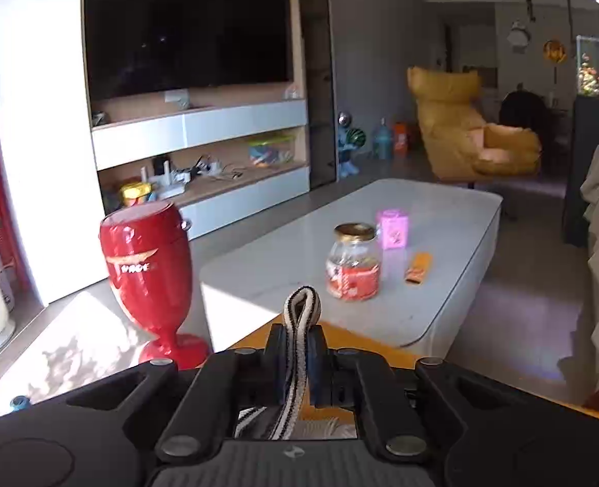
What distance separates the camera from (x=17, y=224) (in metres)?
1.473

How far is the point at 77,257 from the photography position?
1.720m

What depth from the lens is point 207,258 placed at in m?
2.046

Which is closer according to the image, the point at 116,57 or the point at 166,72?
the point at 116,57

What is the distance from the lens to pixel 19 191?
1.434 meters

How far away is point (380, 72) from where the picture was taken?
12.872ft

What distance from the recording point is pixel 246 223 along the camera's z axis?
2.495 metres

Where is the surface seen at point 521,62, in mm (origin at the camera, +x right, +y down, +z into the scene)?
(3315, -2693, 4538)

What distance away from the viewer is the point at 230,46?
2254mm

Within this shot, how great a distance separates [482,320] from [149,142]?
1875mm

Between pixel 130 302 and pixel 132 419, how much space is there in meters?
1.056

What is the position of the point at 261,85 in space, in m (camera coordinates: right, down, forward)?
(-0.271, -1.124, 2.564)

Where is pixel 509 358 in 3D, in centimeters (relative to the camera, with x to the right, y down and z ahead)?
(72.1, 39.2, 113.3)

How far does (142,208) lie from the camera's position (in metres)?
1.032

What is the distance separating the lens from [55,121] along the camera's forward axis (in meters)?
1.464

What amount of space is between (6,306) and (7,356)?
36.2 cm

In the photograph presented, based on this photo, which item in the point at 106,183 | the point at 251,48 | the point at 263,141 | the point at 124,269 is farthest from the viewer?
the point at 263,141

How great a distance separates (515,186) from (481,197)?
1964mm

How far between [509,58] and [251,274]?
18.673ft

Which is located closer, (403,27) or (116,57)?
(116,57)

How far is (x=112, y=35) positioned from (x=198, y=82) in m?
0.657

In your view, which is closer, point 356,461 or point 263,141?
point 356,461

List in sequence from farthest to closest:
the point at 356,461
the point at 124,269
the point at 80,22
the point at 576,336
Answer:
the point at 80,22 → the point at 576,336 → the point at 124,269 → the point at 356,461
